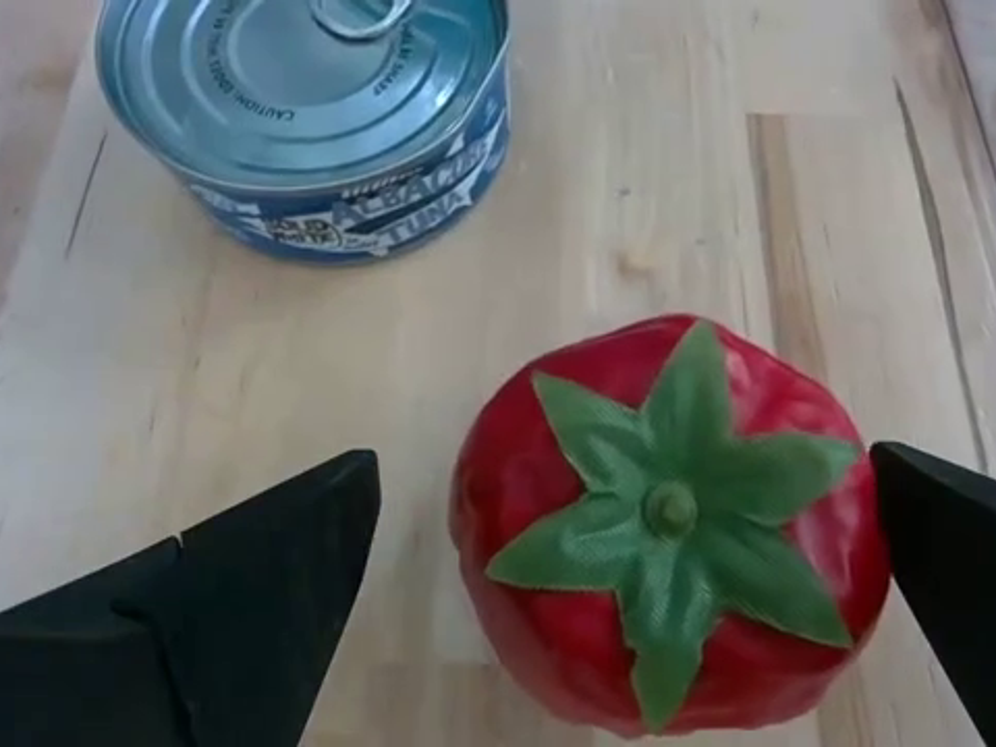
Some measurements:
**Question:** To keep a tool well away from the tomato at (667, 526), on which side of the tin can at (306, 115) should it wait, right or left in the image?
A: left
B: right
**Answer:** A

**Question:** Which appears later when sweeping across the photo from left to right, the tin can at (306, 115) or the tomato at (667, 526)?
A: the tin can
B: the tomato
**Answer:** B

**Question:** If the items were listed from top to bottom as they appear in the image, would the tin can at (306, 115) come after the tomato at (667, 526)?
A: no
B: yes
**Answer:** A

**Question:** If someone said the tomato at (667, 526) is nearer the camera than the tin can at (306, 115), would they be right or wrong?
A: right
B: wrong
**Answer:** A

